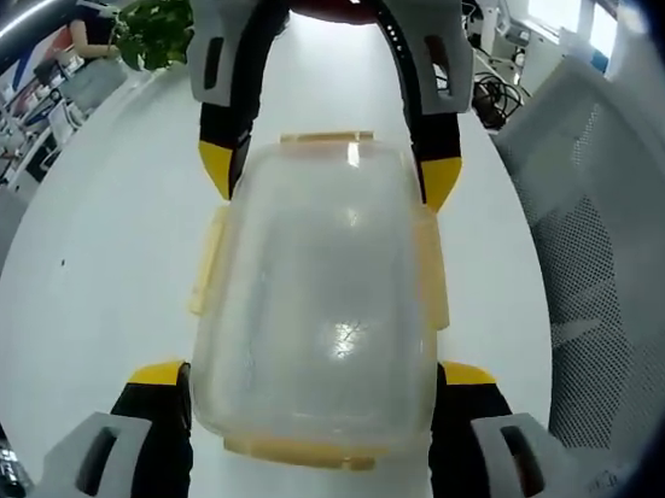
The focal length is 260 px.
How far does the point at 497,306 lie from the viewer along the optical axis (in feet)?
0.538

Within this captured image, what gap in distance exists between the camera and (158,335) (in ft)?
0.571

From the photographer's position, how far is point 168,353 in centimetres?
16.6

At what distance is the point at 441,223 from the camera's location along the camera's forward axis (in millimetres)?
201

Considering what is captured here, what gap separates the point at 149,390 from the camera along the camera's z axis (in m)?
0.067

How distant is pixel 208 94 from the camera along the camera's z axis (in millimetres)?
96

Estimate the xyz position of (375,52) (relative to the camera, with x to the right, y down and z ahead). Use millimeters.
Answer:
(89, -385, 387)

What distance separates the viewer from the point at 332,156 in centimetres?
16.9

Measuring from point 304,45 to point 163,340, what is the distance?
0.606 metres

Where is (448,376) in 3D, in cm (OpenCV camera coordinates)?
(4.9, 5.4, 9.1)

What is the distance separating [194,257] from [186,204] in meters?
0.071

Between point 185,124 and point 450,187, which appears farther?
point 185,124

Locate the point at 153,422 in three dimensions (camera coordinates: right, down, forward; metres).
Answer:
(-0.056, 0.055, 0.051)

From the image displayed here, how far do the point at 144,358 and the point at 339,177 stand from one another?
222 millimetres

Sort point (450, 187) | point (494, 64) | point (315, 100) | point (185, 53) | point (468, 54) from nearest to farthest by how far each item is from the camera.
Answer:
point (468, 54) → point (450, 187) → point (315, 100) → point (185, 53) → point (494, 64)

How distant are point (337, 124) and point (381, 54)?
0.268 metres

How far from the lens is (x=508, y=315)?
0.523 feet

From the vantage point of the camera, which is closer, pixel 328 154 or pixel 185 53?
pixel 328 154

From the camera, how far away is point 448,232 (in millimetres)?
197

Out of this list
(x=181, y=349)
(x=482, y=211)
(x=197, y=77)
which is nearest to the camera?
(x=197, y=77)

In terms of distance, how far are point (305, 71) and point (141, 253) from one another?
37.1 centimetres

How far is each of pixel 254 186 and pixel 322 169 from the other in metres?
0.048

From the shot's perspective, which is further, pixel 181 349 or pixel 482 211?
pixel 482 211
